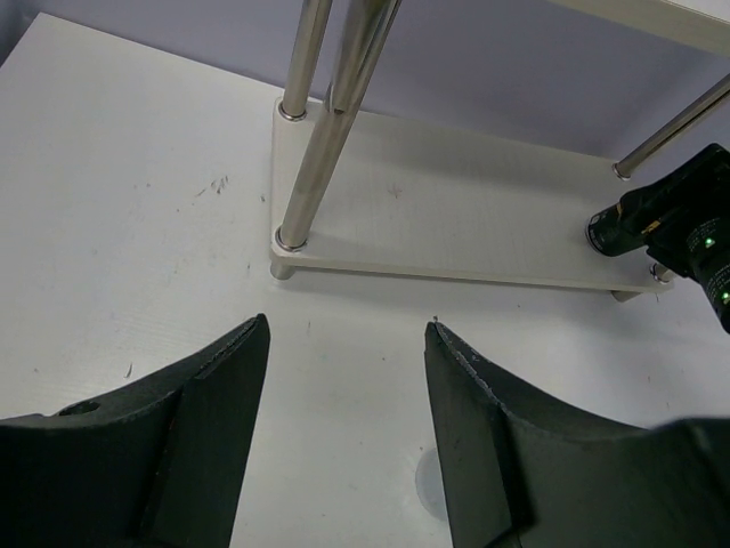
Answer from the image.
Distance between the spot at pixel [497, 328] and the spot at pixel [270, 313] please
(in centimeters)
26.4 centimetres.
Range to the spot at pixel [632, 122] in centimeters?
58.8 centimetres.
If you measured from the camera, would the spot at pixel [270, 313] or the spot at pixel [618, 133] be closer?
The spot at pixel [270, 313].
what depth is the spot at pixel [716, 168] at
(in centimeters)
37.4 centimetres.
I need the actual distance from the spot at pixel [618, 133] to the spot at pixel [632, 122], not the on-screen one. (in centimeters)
2.1 centimetres.
